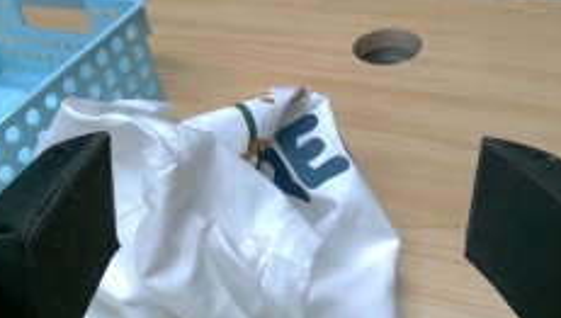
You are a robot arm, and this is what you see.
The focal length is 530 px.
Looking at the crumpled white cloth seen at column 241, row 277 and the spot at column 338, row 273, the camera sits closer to the crumpled white cloth seen at column 241, row 277.
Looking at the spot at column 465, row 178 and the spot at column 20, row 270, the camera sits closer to the spot at column 20, row 270.
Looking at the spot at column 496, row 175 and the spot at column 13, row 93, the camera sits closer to the spot at column 496, row 175.
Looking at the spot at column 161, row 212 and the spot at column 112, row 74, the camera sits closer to the spot at column 161, row 212.
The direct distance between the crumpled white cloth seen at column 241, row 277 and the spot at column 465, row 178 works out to 158 millimeters.
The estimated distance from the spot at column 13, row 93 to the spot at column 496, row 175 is 441 millimeters.
